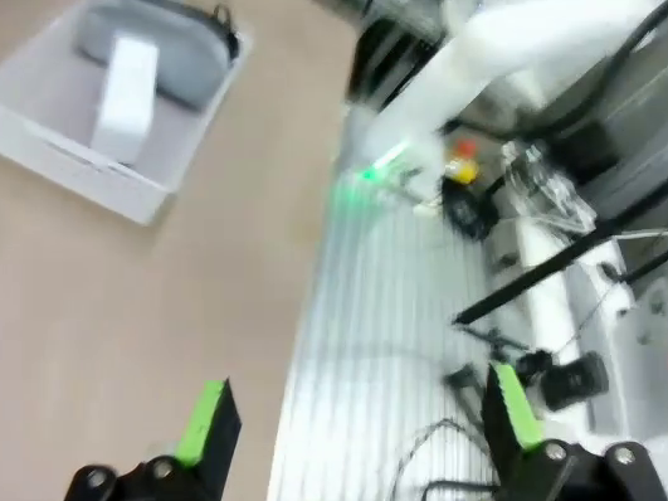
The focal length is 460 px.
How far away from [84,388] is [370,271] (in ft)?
1.762

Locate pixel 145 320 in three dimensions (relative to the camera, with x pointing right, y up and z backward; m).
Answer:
(-0.174, -0.065, -0.395)

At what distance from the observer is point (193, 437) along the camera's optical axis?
0.114 meters

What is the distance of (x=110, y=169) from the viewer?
0.356 m

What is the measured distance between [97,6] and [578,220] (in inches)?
52.77

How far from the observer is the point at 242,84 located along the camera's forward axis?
0.621 metres

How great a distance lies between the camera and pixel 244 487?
1.213ft

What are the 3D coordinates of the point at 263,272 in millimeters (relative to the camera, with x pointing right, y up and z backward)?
(-77, -24, -493)

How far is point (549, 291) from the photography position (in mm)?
950

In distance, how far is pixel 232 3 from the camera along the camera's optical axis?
71.7cm

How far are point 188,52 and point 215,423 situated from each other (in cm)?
45.3

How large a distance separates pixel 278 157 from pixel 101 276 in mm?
289

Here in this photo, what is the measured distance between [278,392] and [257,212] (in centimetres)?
21.1

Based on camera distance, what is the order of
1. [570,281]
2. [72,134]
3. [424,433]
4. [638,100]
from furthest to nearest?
[638,100]
[570,281]
[424,433]
[72,134]

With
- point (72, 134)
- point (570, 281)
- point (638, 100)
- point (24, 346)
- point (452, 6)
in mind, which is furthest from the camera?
point (638, 100)

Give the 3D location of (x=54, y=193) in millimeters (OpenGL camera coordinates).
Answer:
(-277, 57, -393)

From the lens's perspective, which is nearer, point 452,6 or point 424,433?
point 424,433

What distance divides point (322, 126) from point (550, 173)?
907 millimetres

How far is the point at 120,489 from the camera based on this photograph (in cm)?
9.3

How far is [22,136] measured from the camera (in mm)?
338

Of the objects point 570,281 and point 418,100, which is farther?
point 570,281

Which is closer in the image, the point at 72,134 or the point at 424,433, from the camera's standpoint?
the point at 72,134

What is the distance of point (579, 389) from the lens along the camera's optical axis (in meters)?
0.687
